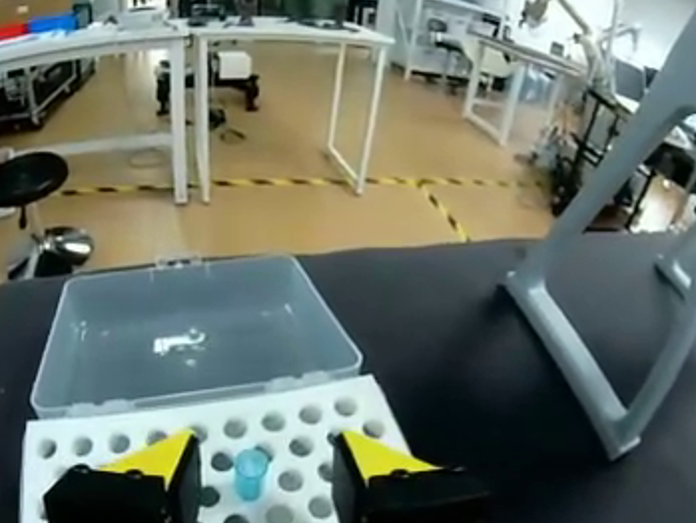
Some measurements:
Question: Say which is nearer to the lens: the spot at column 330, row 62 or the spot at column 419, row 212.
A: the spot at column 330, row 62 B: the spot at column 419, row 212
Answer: B

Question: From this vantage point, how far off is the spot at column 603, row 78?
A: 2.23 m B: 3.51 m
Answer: A

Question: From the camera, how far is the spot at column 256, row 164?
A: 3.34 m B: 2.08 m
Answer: B

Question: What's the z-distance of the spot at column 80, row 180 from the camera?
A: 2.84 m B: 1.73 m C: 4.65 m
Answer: B

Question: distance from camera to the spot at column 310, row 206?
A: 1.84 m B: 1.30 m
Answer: A

